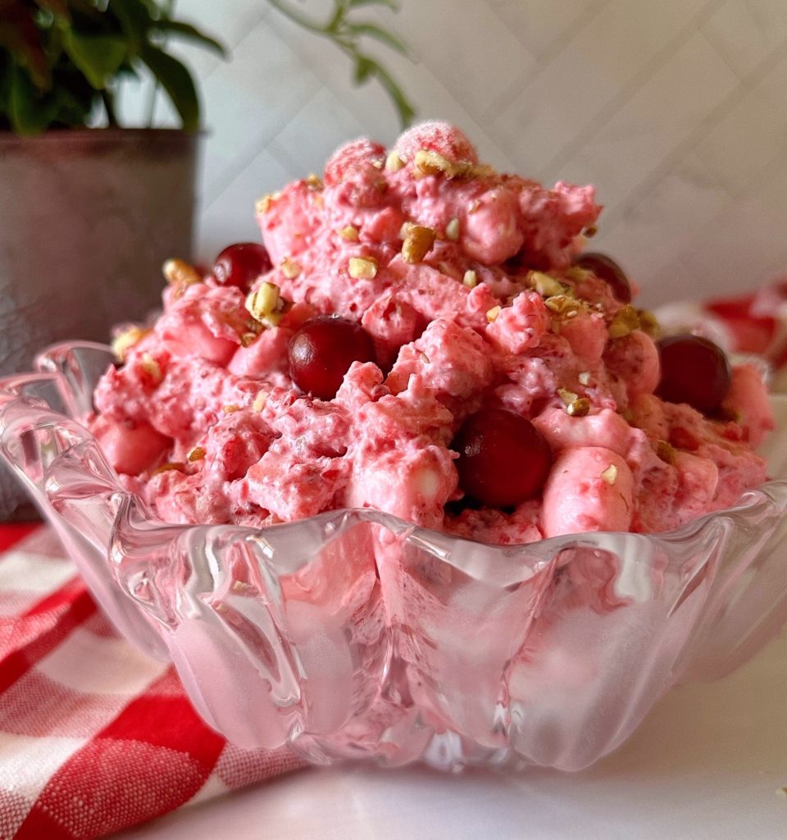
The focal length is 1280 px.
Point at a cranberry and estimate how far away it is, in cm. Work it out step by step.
Pixel: (501, 458)
Opposite edges: (469, 417), (531, 496)
Size in pixels = √((531 - 469)² + (496 - 417)²) = 100 px
Actual size ≈ 1.8 cm
Depth = focal length × actual size / size in pixels = 1280 × 1.8 / 100 = 23.0 cm
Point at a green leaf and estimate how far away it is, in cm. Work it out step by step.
Pixel: (175, 84)
Opposite edges: (148, 43), (199, 130)
Size in pixels = √((199 - 148)² + (130 - 43)²) = 101 px
Actual size ≈ 2.8 cm
Depth = focal length × actual size / size in pixels = 1280 × 2.8 / 101 = 35.5 cm
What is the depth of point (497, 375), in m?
0.25
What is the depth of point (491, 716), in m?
0.23
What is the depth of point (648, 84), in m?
0.46
